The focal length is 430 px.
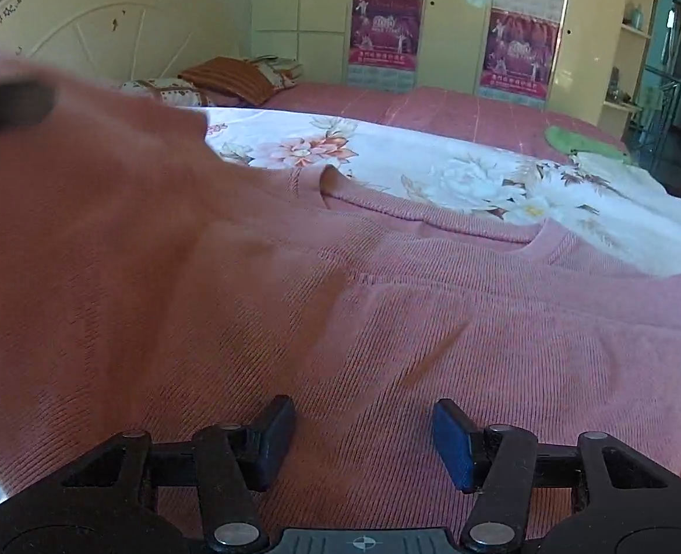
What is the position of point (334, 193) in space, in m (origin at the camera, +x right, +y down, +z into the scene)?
(-0.004, -0.059, 0.306)

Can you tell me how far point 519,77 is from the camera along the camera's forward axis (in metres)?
2.05

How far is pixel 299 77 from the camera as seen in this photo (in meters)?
2.33

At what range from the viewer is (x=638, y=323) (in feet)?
0.66

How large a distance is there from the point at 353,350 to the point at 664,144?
4724mm

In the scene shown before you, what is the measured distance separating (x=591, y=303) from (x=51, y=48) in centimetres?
149.7

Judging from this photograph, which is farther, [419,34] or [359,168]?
[419,34]

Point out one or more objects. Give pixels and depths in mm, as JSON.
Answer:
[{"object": "green cloth", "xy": [581, 143], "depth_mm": 1260}, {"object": "white headboard", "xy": [91, 16], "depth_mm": 1100}, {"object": "small pink ribbed sweater", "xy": [392, 308], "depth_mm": 192}]

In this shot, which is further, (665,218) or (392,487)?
(665,218)

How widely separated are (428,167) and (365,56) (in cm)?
217.2

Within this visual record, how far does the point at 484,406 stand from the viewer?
15.2 cm

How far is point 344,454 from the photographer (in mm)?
137

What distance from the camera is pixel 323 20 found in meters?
2.15

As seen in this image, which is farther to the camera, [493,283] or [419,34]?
[419,34]

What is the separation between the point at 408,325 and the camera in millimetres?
185

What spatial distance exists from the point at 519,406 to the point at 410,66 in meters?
2.38

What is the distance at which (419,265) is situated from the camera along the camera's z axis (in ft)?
0.74

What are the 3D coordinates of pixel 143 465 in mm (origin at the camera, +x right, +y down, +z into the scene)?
(-38, 35, 71)
